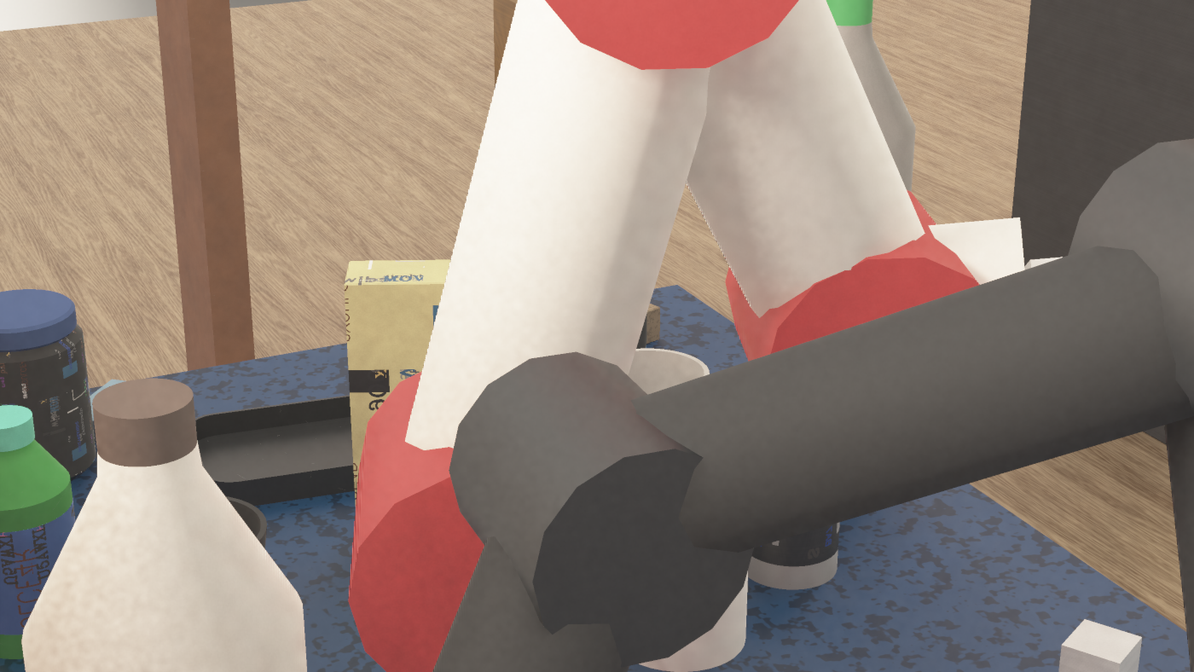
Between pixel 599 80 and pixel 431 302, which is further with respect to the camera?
pixel 431 302

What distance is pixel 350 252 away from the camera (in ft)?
11.84

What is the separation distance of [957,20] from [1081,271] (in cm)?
501.8

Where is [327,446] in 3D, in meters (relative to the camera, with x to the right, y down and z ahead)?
(-0.176, 0.072, 1.261)

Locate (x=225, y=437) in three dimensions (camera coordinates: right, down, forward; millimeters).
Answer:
(-245, 67, 1273)

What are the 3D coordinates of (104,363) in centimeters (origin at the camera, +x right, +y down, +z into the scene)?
(-79.7, 4.5, 312.3)

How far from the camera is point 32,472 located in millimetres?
1004

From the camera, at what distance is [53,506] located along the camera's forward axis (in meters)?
1.01

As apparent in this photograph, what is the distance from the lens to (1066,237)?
9.757ft

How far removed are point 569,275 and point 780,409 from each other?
0.21m

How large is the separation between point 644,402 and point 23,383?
2.405ft

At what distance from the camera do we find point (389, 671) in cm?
74.4

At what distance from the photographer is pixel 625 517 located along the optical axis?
0.51 m

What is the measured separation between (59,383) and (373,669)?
1.010ft

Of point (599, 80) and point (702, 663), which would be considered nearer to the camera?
point (599, 80)

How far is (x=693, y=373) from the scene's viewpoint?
1125 millimetres

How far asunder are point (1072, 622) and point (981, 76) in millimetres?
3882

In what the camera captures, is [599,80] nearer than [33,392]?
Yes

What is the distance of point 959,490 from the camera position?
3.975 ft

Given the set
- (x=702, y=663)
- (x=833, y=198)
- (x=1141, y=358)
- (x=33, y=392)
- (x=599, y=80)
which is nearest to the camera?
(x=1141, y=358)

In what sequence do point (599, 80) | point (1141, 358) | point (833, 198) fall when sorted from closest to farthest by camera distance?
point (1141, 358), point (599, 80), point (833, 198)

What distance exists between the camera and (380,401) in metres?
1.08

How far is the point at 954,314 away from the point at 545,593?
0.13 metres
